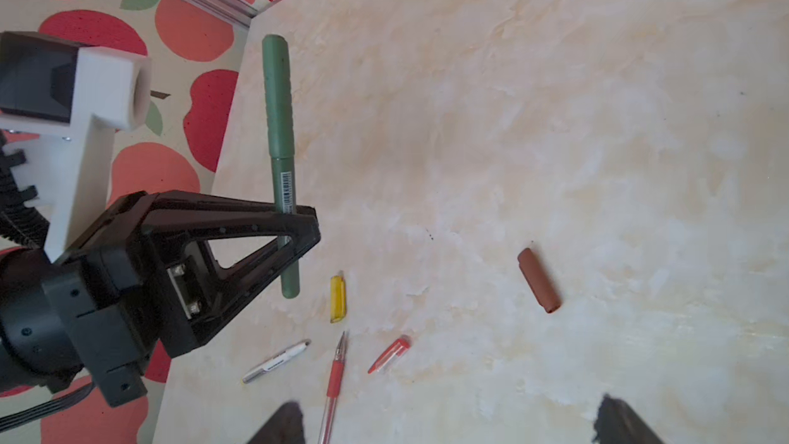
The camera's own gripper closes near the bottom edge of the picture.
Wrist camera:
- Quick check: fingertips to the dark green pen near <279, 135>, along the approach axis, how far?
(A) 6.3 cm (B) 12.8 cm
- B
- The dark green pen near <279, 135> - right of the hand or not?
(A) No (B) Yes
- A
